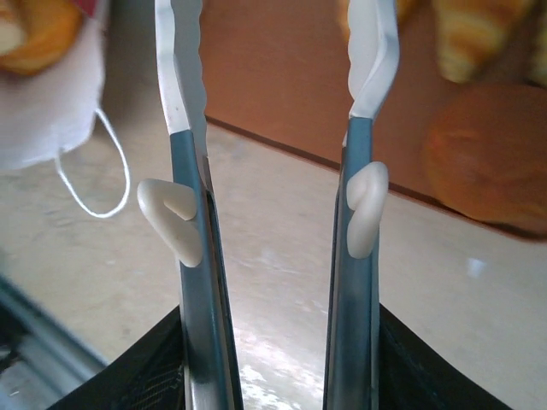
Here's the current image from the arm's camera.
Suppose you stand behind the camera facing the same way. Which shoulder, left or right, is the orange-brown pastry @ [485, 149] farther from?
Left.
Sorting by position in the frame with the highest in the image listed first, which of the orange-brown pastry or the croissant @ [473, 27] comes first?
The croissant.
